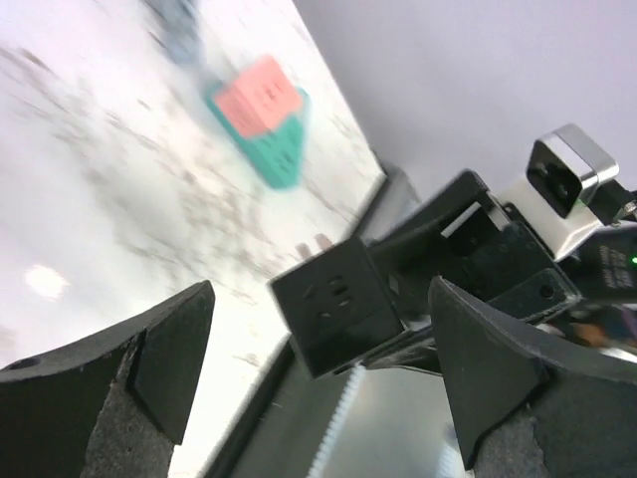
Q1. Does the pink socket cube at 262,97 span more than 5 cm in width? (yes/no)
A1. Yes.

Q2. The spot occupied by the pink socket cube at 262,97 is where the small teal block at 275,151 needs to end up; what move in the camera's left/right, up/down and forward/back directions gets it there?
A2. Left 0.4 cm, up 4.1 cm and back 7.6 cm.

